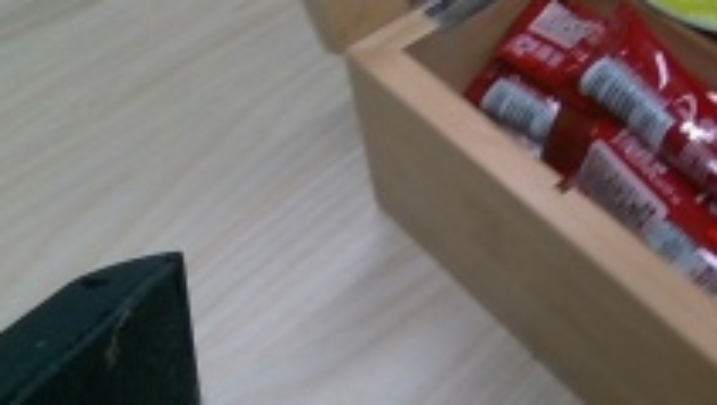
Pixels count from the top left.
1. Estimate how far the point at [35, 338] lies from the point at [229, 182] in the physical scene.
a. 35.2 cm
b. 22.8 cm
b.
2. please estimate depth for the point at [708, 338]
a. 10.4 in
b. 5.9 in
b.
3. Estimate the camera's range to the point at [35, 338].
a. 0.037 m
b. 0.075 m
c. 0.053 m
b.
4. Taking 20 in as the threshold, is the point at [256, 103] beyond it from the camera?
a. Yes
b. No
b.
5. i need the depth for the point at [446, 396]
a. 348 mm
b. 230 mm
b.
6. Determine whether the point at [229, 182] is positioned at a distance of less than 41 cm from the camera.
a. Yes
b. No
a.
